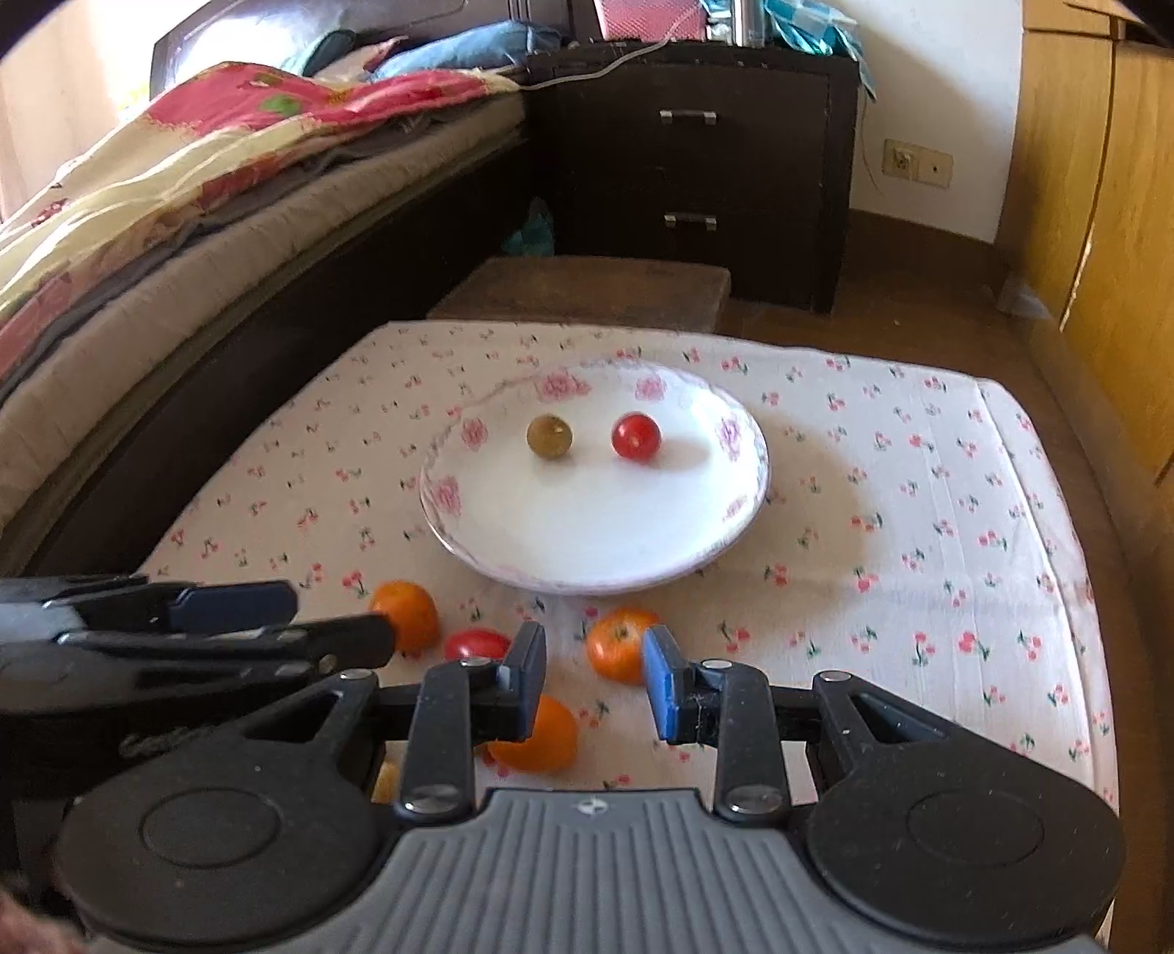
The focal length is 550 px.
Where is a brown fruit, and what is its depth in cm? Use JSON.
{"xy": [549, 435], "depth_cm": 31.9}
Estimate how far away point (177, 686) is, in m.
0.083
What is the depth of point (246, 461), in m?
0.358
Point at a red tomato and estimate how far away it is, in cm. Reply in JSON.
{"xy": [635, 437], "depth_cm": 30.7}
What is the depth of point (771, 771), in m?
0.062
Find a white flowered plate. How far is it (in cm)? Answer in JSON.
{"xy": [602, 528], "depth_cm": 28.8}
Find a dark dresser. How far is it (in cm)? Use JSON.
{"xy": [698, 147], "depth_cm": 76.8}
